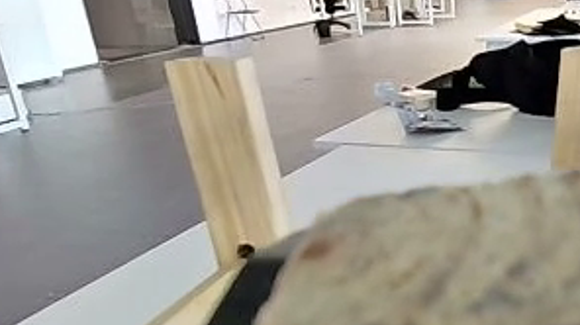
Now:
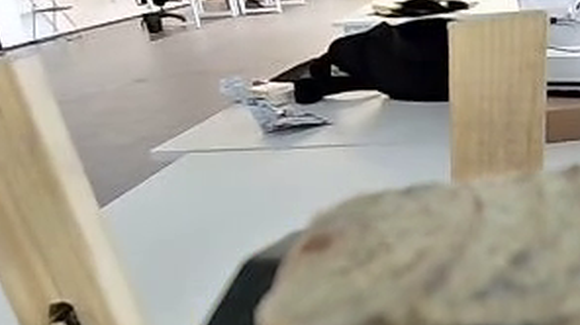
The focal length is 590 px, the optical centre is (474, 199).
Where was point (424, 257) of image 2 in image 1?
moved
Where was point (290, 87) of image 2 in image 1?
[433, 94]
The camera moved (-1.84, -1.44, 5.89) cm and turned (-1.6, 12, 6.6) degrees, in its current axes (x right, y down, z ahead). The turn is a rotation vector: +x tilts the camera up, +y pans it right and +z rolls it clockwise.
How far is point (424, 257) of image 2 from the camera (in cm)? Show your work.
Same point in image 1: it moved, so can't triangulate
Estimated depth ≈ 6.7 cm
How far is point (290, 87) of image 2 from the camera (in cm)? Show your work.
Same point in image 1: (433, 94)
Lens distortion: small
Corrected for the turn = (433, 94) rotated by (1.6, -12, -6.6) degrees = (291, 85)
Shift in y = 85 − 87 = -2 px, too small to triangulate
Estimated depth ≈ 102.8 cm
